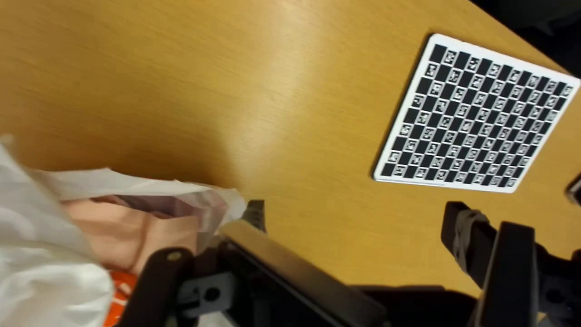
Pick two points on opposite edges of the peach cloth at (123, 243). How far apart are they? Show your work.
Physical size ≈ 6.1 cm
Endpoints: (117, 269), (132, 208)
Size in pixels = √((132 - 117)² + (269 - 208)²) = 63 px
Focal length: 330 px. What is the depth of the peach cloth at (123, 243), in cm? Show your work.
Depth = focal length × physical size / size in pixels = 330 × 6.1 / 63 = 32.0 cm
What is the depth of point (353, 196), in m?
0.476
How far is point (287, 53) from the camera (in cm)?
35.3
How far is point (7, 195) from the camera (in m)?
0.205
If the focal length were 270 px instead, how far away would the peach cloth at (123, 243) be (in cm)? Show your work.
Depth = focal length × physical size / size in pixels = 270 × 6.1 / 63 = 26.1 cm
